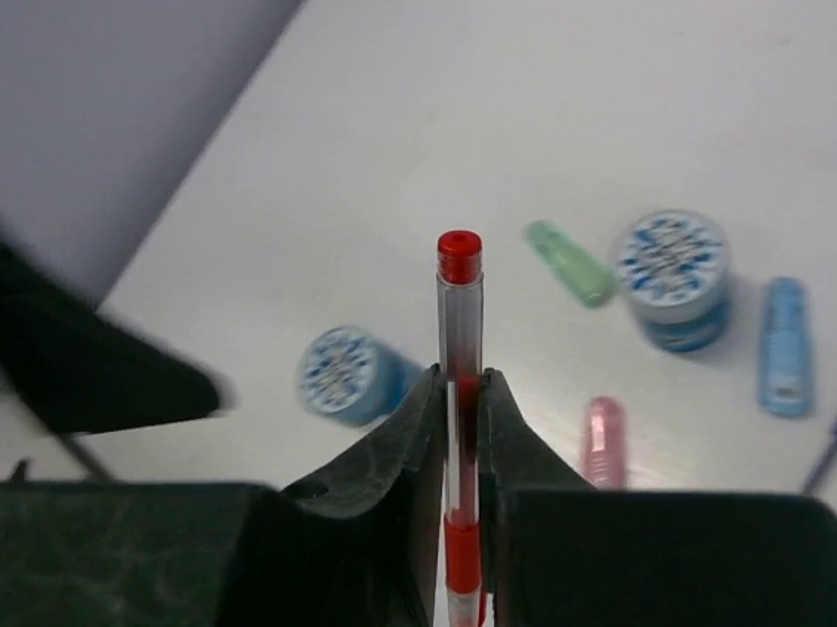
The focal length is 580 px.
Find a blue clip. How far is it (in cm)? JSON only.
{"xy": [787, 380], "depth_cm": 32.5}
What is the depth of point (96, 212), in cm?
66.3
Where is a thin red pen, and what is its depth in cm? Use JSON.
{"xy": [459, 247], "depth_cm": 10.8}
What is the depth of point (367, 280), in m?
0.500
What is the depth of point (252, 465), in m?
0.470
